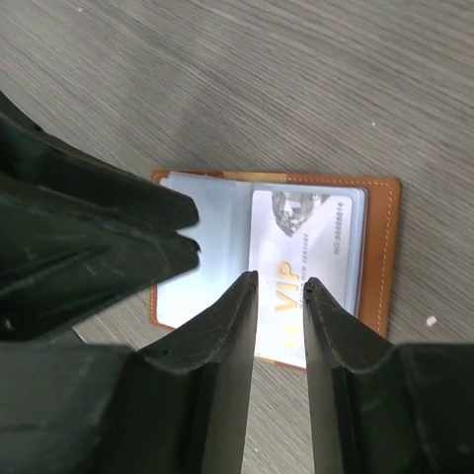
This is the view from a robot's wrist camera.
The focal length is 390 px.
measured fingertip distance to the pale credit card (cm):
5.0
